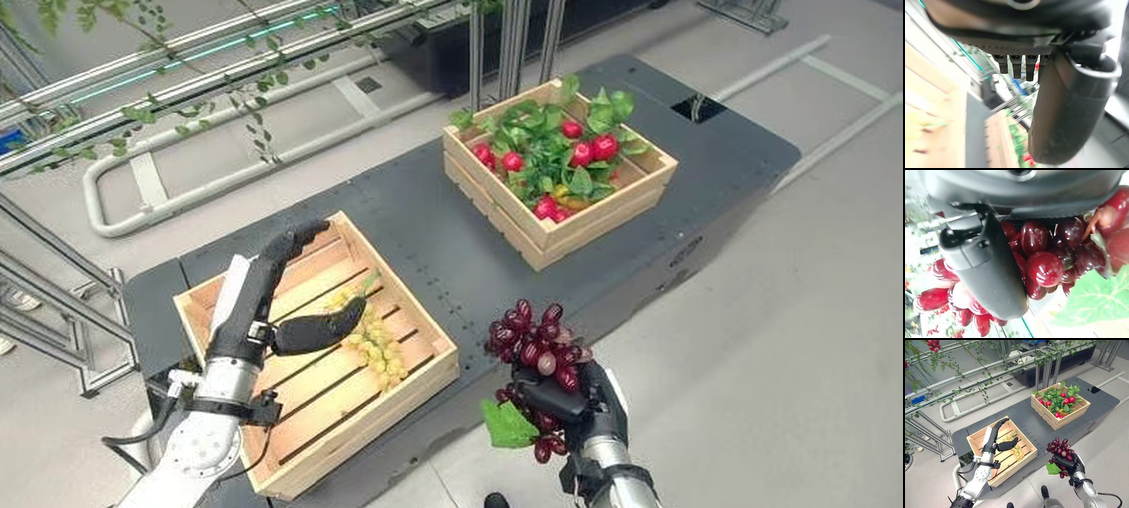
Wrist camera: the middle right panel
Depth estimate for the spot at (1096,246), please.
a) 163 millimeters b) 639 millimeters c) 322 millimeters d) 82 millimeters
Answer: d) 82 millimeters
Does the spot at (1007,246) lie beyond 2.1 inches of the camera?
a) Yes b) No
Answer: a) Yes
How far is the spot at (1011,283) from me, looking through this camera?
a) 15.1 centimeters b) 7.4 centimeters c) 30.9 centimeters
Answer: b) 7.4 centimeters
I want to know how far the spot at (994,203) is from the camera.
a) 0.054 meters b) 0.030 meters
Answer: a) 0.054 meters
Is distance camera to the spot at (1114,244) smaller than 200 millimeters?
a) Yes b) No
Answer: a) Yes
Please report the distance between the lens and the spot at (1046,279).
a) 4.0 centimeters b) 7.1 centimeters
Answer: b) 7.1 centimeters
